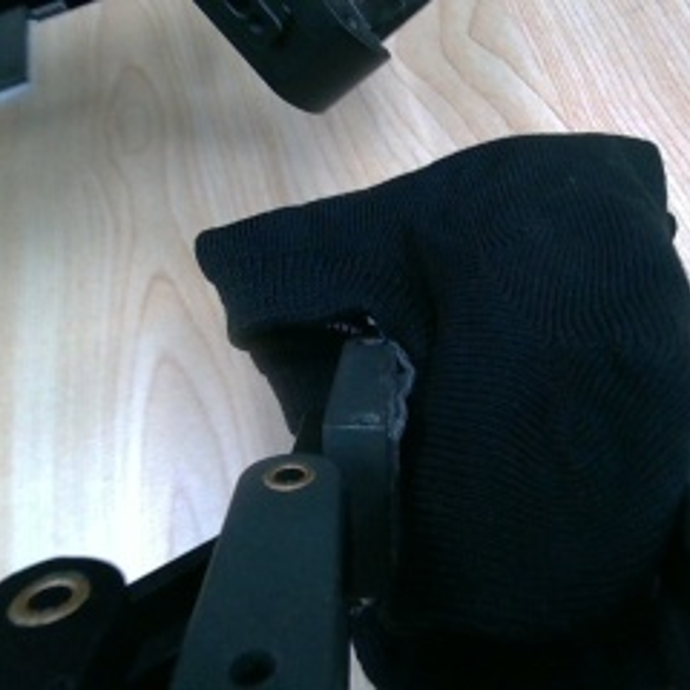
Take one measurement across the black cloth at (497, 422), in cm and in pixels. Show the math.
Actual size ≈ 6.4 cm
Endpoints: (418, 171), (567, 642)
Apparent size = √((567 - 418)² + (642 - 171)²) = 494 px
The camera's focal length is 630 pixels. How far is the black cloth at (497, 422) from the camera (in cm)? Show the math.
Distance from the camera = focal length · actual size / apparent size = 630 · 6.4 / 494 = 8.2 cm
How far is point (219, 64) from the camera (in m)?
0.221
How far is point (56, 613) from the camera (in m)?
0.056
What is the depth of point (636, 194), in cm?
8.3
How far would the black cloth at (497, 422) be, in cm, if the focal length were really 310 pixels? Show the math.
Distance from the camera = focal length · actual size / apparent size = 310 · 6.4 / 494 = 4.0 cm
